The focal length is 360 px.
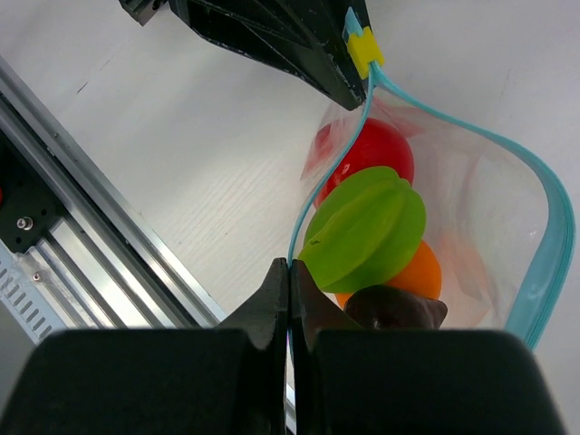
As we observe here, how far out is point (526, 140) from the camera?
0.939 feet

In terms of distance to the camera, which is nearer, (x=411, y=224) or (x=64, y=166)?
(x=411, y=224)

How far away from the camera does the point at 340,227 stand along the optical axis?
196 millimetres

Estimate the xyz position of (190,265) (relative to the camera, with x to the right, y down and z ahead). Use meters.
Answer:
(-0.097, 0.042, 0.333)

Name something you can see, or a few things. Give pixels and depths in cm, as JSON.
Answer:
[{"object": "slider", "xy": [365, 50], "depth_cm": 13.4}, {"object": "aluminium rail", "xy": [91, 245], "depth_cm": 35.1}]

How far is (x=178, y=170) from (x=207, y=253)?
8.3 cm

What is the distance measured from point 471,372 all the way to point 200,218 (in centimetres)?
31.7

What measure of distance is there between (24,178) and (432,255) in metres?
0.386

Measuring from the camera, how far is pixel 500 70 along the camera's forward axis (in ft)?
0.952

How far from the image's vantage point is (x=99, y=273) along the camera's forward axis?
348 millimetres

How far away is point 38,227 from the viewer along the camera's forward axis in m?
0.350

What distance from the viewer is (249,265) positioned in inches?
12.72

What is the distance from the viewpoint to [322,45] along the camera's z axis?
0.126 m

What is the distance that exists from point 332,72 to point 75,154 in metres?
0.321

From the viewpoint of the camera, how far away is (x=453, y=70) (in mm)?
296

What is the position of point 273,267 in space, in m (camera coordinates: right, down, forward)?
(-0.008, 0.017, 0.132)

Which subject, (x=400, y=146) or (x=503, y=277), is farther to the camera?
(x=503, y=277)

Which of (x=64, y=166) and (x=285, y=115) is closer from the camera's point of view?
(x=285, y=115)
